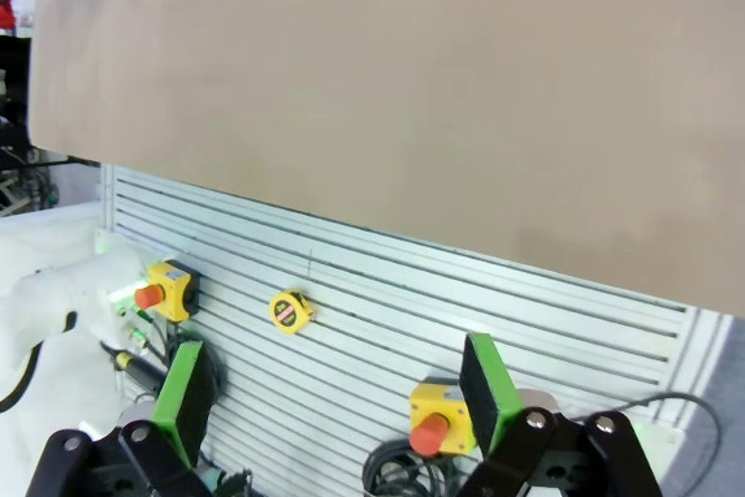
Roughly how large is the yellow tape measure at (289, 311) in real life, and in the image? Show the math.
True span ≈ 5.7 cm
Edges: (277, 295), (302, 327)
Span in pixels = sqrt((302 - 277)^2 + (327 - 295)^2) = 41 px
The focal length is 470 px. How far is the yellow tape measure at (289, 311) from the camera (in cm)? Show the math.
Distance = focal length * true span / span in pixels = 470 * 5.7 / 41 = 65.3 cm
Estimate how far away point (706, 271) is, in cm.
27.8
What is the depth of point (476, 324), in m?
0.528
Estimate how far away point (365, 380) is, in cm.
62.7
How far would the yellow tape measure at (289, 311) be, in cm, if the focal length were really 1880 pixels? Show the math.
Distance = focal length * true span / span in pixels = 1880 * 5.7 / 41 = 261.4 cm
